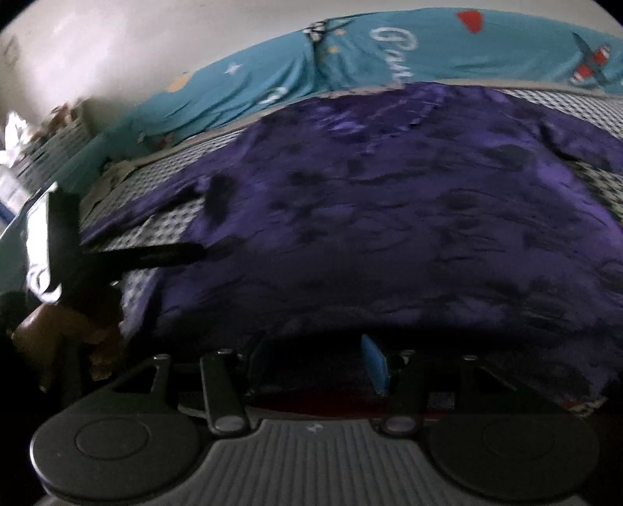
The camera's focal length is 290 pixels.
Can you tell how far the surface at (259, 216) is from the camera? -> 0.297 m
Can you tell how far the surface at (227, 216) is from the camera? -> 0.326 m
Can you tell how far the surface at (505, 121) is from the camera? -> 0.279 m
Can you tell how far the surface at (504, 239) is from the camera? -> 0.187 m
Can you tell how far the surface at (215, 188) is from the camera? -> 0.365 m
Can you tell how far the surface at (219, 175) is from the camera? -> 0.392 m
